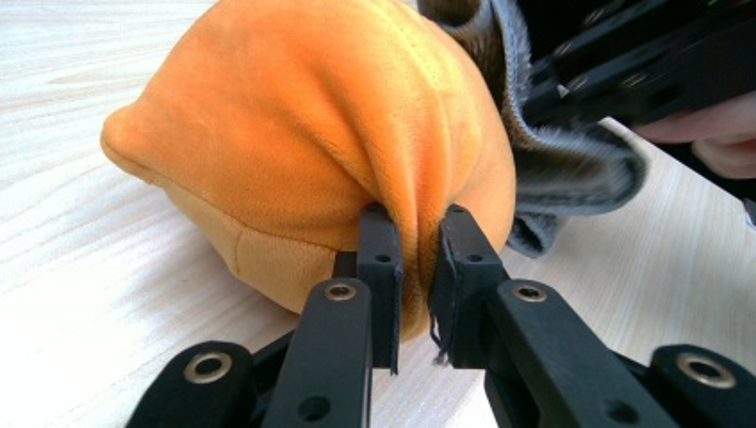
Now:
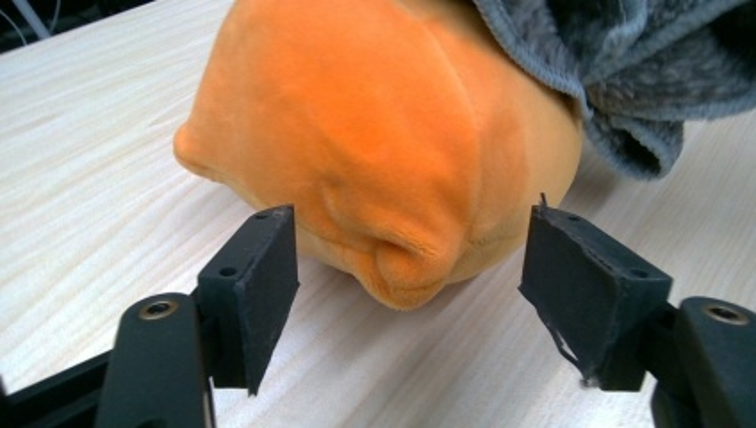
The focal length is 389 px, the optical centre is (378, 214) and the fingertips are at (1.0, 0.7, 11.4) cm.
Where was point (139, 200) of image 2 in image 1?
[19, 167]
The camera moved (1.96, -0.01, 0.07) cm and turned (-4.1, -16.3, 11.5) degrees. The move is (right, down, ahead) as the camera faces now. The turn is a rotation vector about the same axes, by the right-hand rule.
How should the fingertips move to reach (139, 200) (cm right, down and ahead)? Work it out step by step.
Match in image 1: (19, 167)
Lens distortion: small
Without the rotation = (19, 167) rotated by (4.1, 16.3, -11.5) degrees = (179, 200)
Shift in x = 179 - 139 = 40 px
Pixels from centre = 179 - 378 = -199 px
Depth = (focal length * move right - pixels from centre * move ahead) / shift = (389 * 1.96 - (-199) * 0.07) / 40 = (762.44 - (-13.93)) / 40 = 776.37 / 40 = 19.4 cm
Right of the camera = (x - centre x) * depth / focal length = (139 - 378) * 19.4 / 389 = -11.9 cm
Down from the camera = (y - centre y) * depth / focal length = (200 - 214) * 19.4 / 389 = -0.7 cm
From the fingertips = (right, down, depth) - fingertips = (-11.9, -0.7, 19.4) - (1.0, 0.7, 11.4) = (-12.9, -1.4, 8.0) cm
Would closing now pinch that exact spot? no
